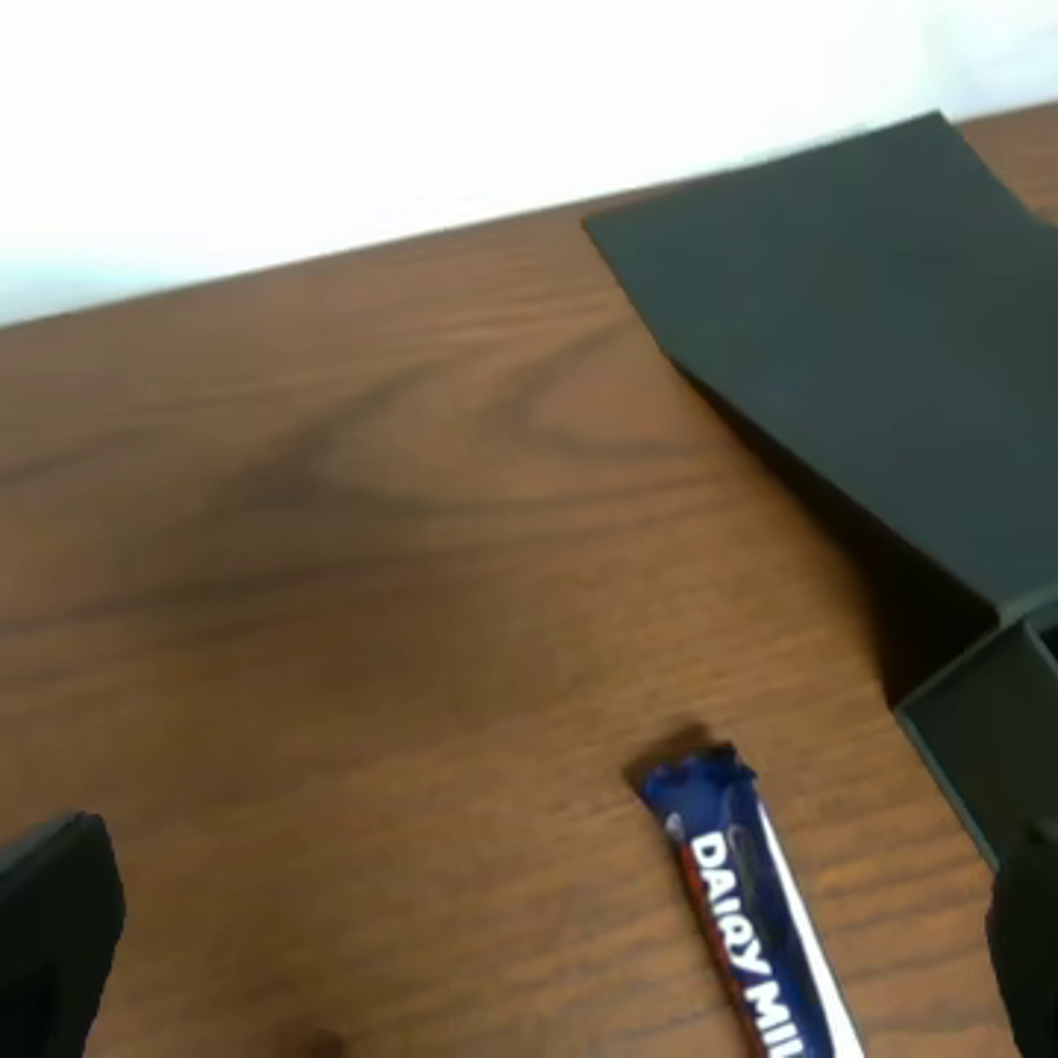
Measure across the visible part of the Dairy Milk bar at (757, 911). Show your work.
Actual size ≈ 2.9 cm
Endpoints: (708, 934), (797, 894)
Apparent size = √((797 - 708)² + (934 - 894)²) = 98 px
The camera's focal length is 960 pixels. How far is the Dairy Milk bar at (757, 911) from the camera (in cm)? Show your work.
Depth = focal length · actual size / apparent size = 960 · 2.9 / 98 = 28.4 cm
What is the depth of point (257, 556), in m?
0.337
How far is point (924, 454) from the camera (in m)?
0.325
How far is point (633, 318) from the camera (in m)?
0.402
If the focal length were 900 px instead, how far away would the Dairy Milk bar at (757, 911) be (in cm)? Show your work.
Depth = focal length · actual size / apparent size = 900 · 2.9 / 98 = 26.6 cm
